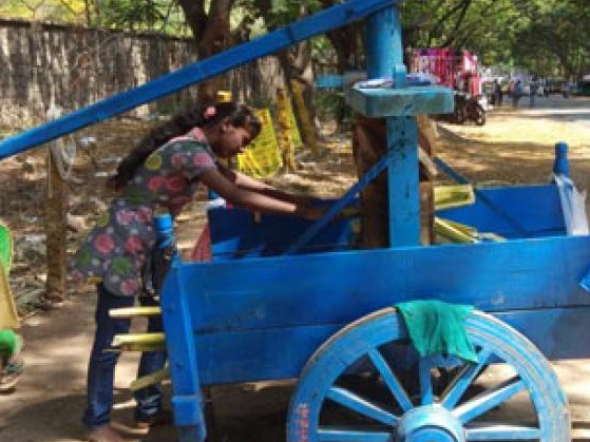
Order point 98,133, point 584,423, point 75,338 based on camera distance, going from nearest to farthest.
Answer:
point 584,423 → point 75,338 → point 98,133

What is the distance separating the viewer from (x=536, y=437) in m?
2.52

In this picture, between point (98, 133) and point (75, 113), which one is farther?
point (98, 133)

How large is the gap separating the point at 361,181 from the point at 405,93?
40 centimetres

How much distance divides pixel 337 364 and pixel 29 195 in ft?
23.4

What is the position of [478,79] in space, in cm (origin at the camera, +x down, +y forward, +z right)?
(-447, 2649, 581)

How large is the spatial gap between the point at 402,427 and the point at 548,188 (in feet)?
5.42

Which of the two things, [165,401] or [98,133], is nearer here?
[165,401]

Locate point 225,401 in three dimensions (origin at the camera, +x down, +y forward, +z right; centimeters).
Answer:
(82, 383, -31)

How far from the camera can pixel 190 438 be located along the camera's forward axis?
2.60 metres

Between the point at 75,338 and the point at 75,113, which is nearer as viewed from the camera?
the point at 75,113

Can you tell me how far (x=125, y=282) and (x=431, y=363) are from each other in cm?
119

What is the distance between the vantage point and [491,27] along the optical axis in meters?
36.2

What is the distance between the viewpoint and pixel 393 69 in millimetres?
2692

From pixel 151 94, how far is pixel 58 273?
10.6 ft

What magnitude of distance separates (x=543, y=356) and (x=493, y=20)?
31.0m

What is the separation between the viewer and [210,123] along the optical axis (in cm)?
316

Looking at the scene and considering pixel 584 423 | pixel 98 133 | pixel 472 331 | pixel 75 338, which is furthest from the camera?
pixel 98 133

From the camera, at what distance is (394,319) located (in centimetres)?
246

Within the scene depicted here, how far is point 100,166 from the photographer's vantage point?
10.6 meters

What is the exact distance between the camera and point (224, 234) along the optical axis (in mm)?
3653

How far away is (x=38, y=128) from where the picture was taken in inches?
108

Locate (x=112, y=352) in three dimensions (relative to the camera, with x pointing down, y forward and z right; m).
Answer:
(0.52, 3.31, -0.71)
